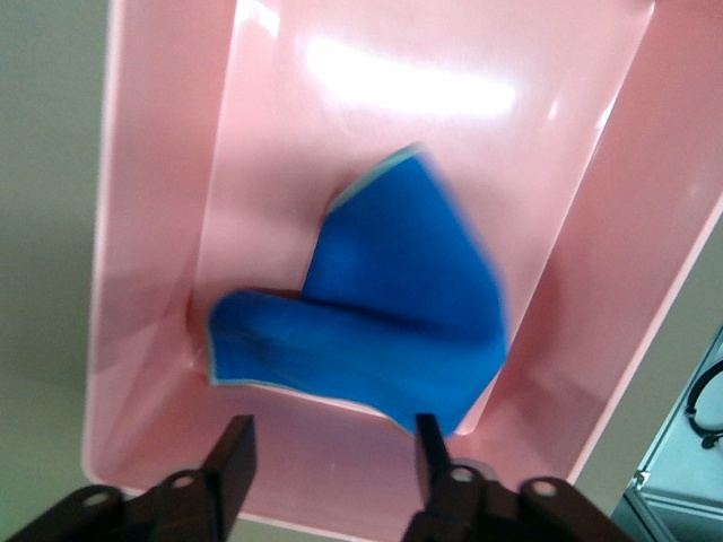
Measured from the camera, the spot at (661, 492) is 1142 mm away.
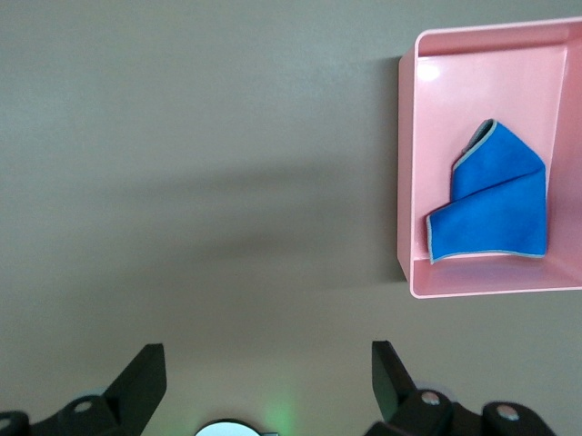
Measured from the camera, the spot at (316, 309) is 582 mm away.
